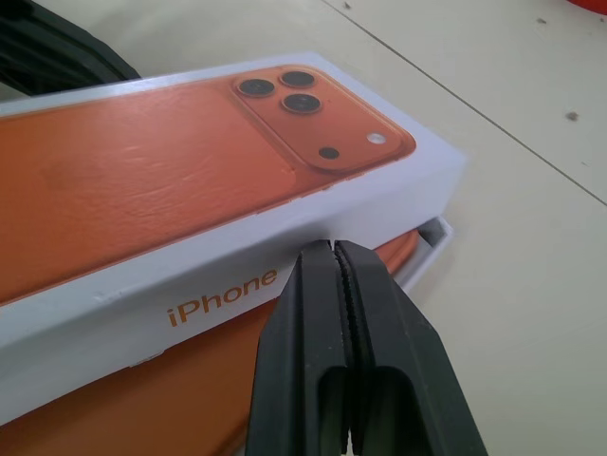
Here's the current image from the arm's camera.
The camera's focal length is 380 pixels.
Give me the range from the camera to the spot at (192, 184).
10.2 centimetres
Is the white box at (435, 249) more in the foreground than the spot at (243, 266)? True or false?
False
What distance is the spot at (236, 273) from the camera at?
9.2 centimetres
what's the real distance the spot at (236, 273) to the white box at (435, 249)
9.0 centimetres
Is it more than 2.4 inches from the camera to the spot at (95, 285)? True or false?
True
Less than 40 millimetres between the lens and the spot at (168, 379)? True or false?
False
